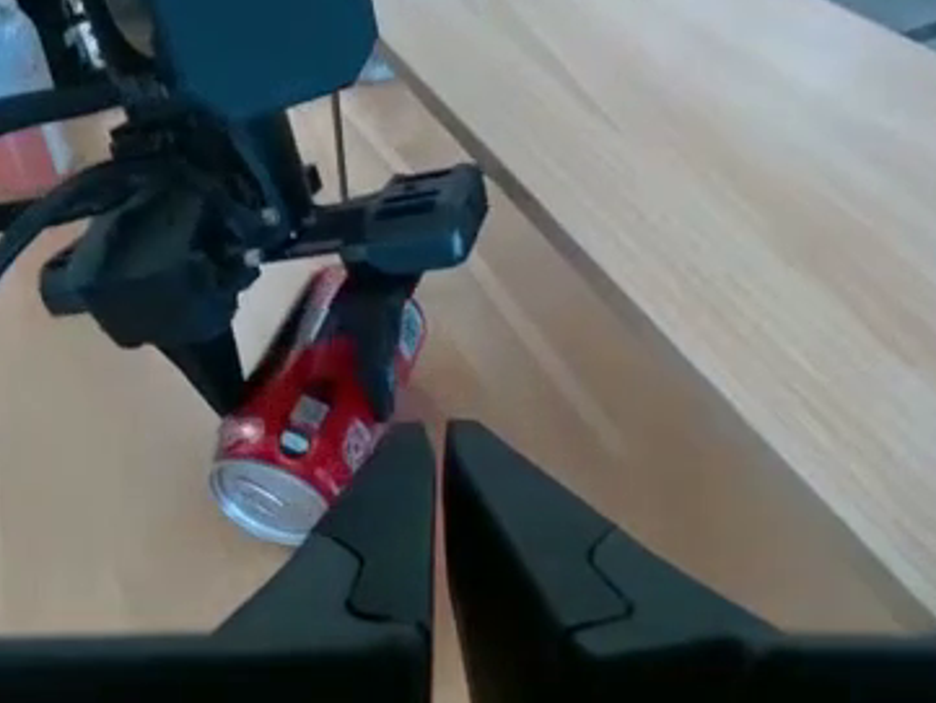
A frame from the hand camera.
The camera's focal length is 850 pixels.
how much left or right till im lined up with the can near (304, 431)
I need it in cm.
3 left
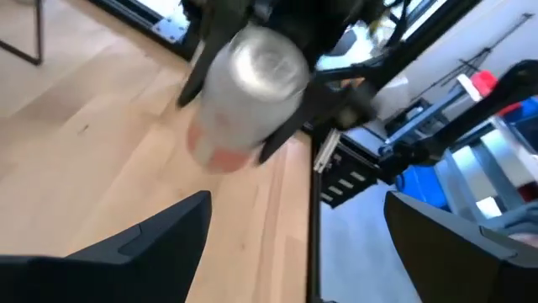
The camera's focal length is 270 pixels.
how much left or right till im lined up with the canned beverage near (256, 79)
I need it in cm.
2 left
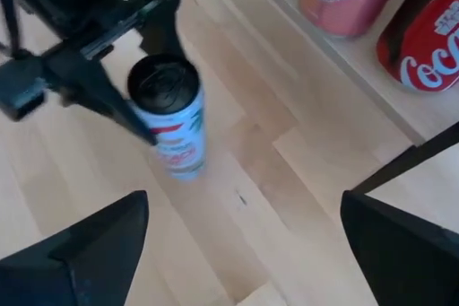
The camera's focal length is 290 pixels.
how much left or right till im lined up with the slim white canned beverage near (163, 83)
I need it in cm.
5 left
